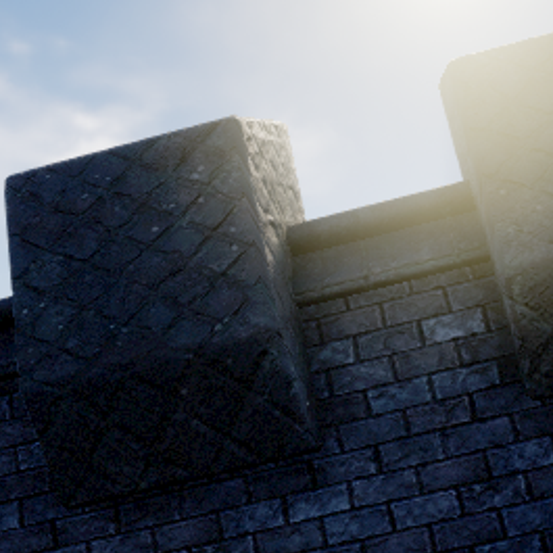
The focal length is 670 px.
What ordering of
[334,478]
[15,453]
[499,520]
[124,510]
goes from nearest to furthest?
[499,520] < [334,478] < [124,510] < [15,453]

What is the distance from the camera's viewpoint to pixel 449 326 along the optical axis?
3.59 metres

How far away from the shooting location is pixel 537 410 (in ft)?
11.1

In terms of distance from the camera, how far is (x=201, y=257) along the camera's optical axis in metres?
3.54

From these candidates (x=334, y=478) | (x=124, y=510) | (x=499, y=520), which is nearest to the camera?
(x=499, y=520)

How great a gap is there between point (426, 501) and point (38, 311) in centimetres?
224

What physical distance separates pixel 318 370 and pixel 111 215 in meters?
1.37

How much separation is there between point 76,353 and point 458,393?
77.8 inches

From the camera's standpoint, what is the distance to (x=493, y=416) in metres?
3.43

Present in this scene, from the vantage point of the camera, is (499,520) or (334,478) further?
(334,478)

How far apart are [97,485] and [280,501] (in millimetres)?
940

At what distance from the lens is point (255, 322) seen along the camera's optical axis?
3381mm

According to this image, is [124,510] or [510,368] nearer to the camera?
[510,368]

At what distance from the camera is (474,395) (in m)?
3.49

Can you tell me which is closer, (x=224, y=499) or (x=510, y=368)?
(x=510, y=368)

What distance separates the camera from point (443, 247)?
362 centimetres

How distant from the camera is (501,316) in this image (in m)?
3.51

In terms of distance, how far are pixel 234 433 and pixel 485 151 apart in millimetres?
1903

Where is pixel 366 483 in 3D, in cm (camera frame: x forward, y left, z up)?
(358, -50, -110)

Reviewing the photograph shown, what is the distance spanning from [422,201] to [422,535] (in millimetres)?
1823

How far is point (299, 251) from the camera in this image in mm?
4008

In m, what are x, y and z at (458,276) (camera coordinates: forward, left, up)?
(3.63, -1.03, 0.00)

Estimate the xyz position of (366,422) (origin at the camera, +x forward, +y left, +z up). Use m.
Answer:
(3.64, -0.51, -0.80)
